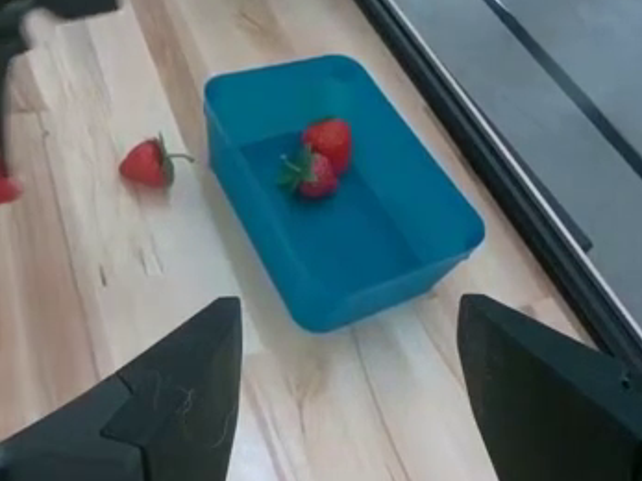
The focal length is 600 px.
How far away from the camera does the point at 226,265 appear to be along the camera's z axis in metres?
0.40

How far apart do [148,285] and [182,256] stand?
0.03 meters

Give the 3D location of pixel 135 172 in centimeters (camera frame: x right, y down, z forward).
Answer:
(-12.9, -4.7, 41.4)

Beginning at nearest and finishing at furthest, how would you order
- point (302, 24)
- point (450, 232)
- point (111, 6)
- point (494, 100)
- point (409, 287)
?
1. point (111, 6)
2. point (409, 287)
3. point (450, 232)
4. point (302, 24)
5. point (494, 100)

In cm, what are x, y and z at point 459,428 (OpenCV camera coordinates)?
(8.3, 11.3, 37.3)

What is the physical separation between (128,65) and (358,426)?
1.112 feet

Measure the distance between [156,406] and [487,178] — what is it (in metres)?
0.46

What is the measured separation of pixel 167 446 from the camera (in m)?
0.06

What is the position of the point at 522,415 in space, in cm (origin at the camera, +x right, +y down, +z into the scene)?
(2.7, 2.4, 8.4)

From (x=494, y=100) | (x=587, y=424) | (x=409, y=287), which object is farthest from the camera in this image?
(x=494, y=100)

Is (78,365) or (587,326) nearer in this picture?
(78,365)

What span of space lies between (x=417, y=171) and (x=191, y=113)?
0.18 metres

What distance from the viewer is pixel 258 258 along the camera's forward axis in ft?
1.34

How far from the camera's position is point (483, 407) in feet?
0.31

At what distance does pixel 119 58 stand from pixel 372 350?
1.040 feet

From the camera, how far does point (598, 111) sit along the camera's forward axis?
6.678ft

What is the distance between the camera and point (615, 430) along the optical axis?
2.53 inches

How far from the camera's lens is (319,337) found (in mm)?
387

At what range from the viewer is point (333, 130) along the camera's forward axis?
1.460ft

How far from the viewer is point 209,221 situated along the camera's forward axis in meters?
0.42

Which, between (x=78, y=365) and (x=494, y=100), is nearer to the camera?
(x=78, y=365)

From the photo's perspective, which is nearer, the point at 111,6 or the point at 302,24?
the point at 111,6

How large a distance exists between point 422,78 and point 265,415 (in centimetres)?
33.9
